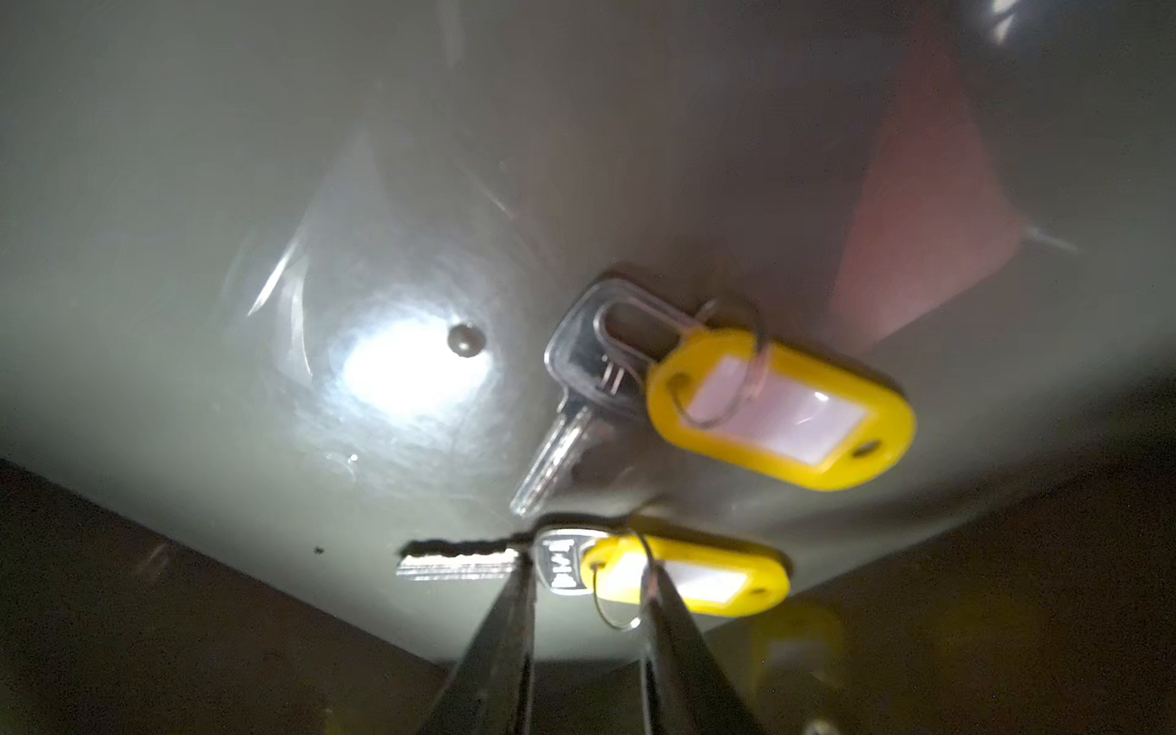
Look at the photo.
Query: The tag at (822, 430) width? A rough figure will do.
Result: It measures about 2 centimetres.
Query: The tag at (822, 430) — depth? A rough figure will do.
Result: It's 7 centimetres away.
